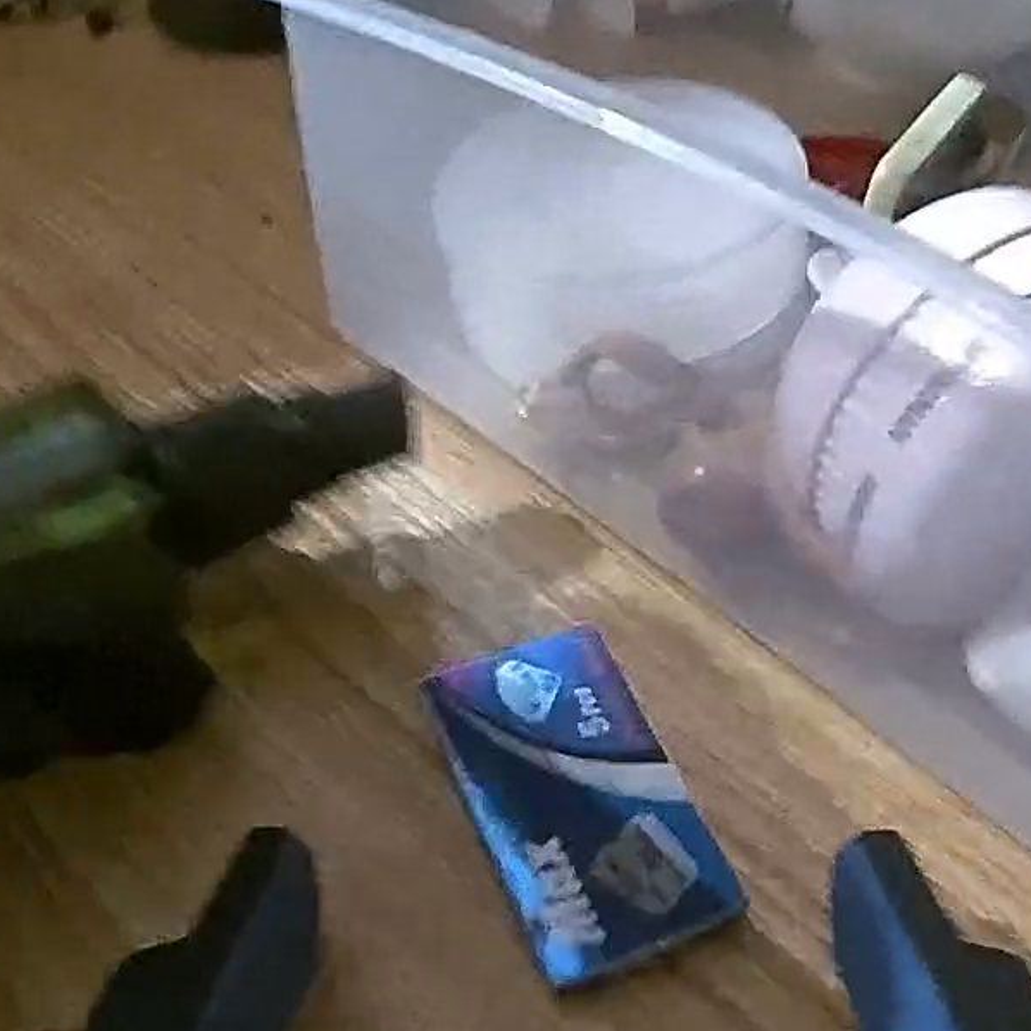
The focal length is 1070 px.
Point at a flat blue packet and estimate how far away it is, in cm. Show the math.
Pixel: (580, 806)
Edge pixels: (482, 846), (671, 761)
Apparent size = √((671 - 482)² + (846 - 761)²) = 207 px
Actual size ≈ 2.7 cm
Depth = focal length × actual size / apparent size = 1070 × 2.7 / 207 = 14.0 cm
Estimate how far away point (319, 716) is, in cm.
14.7
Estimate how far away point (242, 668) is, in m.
0.151
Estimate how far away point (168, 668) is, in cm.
12.5
